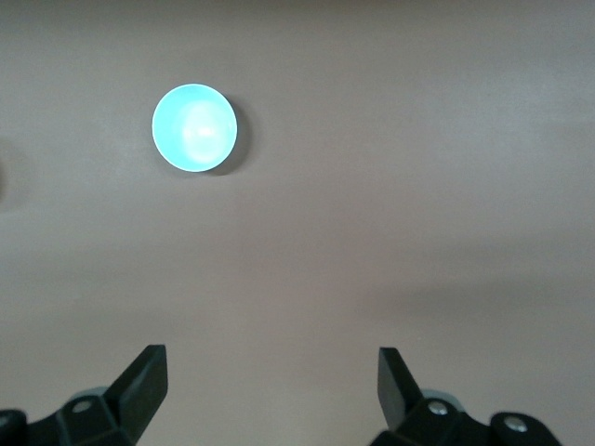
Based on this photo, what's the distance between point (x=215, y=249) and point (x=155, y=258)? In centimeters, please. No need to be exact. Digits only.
10
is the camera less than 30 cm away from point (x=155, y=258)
No.
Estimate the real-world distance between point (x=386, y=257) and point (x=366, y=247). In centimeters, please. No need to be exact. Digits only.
3
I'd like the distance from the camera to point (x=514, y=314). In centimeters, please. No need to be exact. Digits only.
56
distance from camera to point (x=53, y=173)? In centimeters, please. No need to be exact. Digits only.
56
